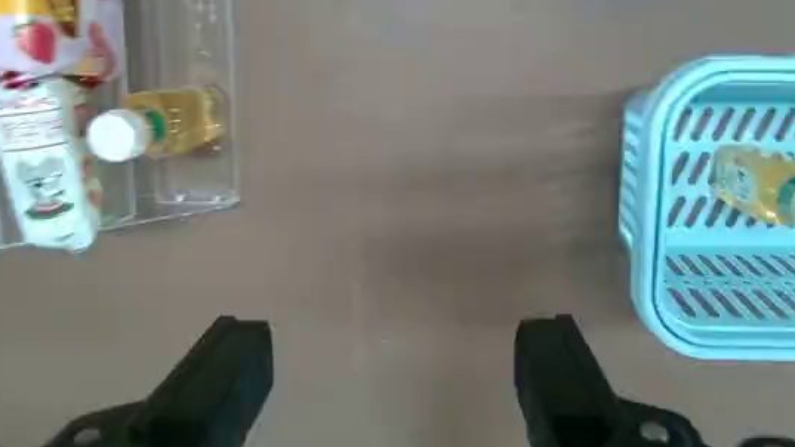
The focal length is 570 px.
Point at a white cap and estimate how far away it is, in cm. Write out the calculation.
Pixel: (119, 133)
Edge pixels: (119, 110), (119, 160)
Apparent span = 160 - 110 = 50 px
True span ~ 4.0 cm
Depth = focal length * true span / apparent span = 570 * 4.0 / 50 = 45.6 cm
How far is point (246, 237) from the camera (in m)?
0.626
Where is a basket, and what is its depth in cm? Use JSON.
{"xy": [727, 286], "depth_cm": 52.6}
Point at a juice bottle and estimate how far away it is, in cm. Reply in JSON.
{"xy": [773, 187], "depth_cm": 49.5}
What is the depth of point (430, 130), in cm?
60.2
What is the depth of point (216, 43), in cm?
59.3
